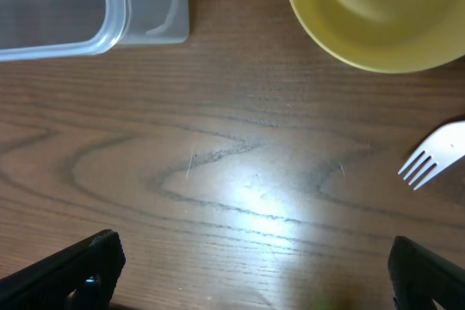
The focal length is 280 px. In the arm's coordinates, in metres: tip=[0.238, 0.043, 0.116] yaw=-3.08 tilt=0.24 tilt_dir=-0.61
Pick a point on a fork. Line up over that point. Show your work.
Fork: at (452, 141)
Spot straight below the gripper: (284, 153)
Error right in the image ≈ 0.113 m
Error up in the image ≈ 0.017 m
Image right, in the arm's axes = (cos(yaw), sin(yaw)) = (cos(-3.08), sin(-3.08)) = (-0.998, -0.062)
Image up, in the arm's axes = (-sin(yaw), cos(yaw)) = (0.062, -0.998)
Move = error right × image right + error up × image up = 0.113 × (-0.998, -0.062) + 0.017 × (0.062, -0.998) = (-0.112, -0.024) m
Target = tip + move = (0.238, 0.043) + (-0.112, -0.024) = (0.126, 0.019) m
Distance to move = √((-0.112)² + (-0.024)²) = 0.115 m
Lined up already (within 0.02 m)? 0.115 ≥ 0.02, so no
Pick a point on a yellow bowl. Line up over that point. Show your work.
Yellow bowl: at (388, 35)
Spot straight below the gripper: (284, 153)
Error right in the image ≈ 0.064 m
Error up in the image ≈ 0.084 m
Image right, in the arm's axes = (cos(yaw), sin(yaw)) = (cos(-3.08), sin(-3.08)) = (-0.998, -0.062)
Image up, in the arm's axes = (-sin(yaw), cos(yaw)) = (0.062, -0.998)
Move = error right × image right + error up × image up = 0.064 × (-0.998, -0.062) + 0.084 × (0.062, -0.998) = (-0.059, -0.088) m
Target = tip + move = (0.238, 0.043) + (-0.059, -0.088) = (0.179, -0.045) m
Distance to move = √((-0.059)² + (-0.088)²) = 0.106 m
Lined up already (within 0.02 m)? 0.106 ≥ 0.02, so no
